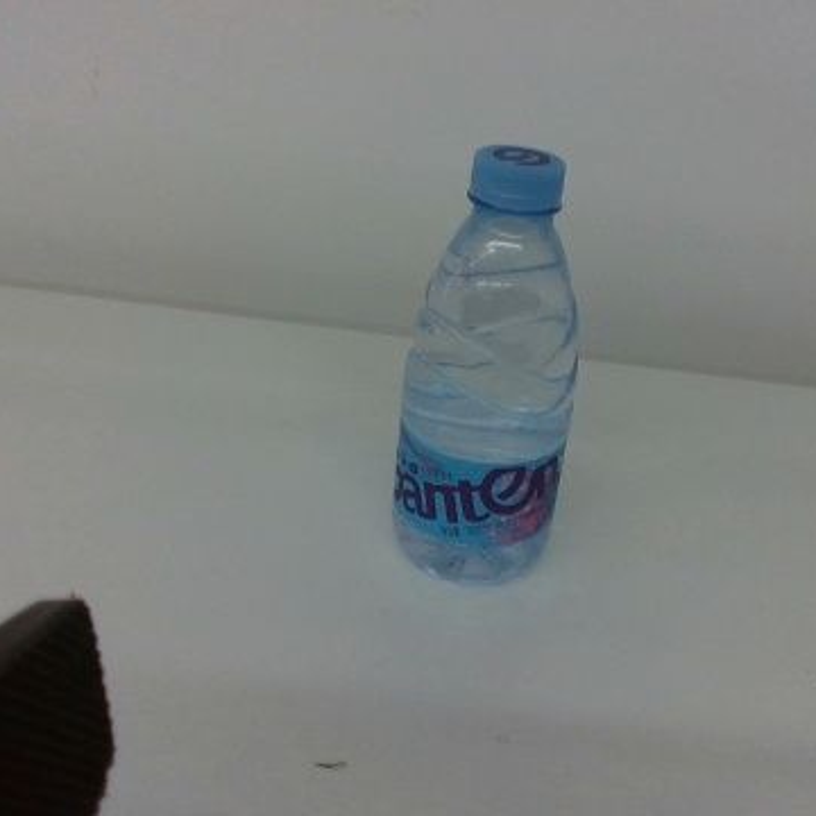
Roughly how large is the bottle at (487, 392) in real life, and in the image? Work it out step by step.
Actual size ≈ 15.9 cm
Edges: (465, 584), (517, 147)
Size in pixels = √((517 − 465)² + (584 − 147)²) = 440 px
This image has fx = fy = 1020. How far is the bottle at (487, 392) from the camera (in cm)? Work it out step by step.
Depth = focal length × actual size ÷ size in pixels = 1020 × 15.9 ÷ 440 = 36.9 cm
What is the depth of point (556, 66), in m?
0.580
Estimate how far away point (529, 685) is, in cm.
36.5
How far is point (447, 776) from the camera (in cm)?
32.4
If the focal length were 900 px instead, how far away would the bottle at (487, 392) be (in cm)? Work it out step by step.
Depth = focal length × actual size ÷ size in pixels = 900 × 15.9 ÷ 440 = 32.5 cm
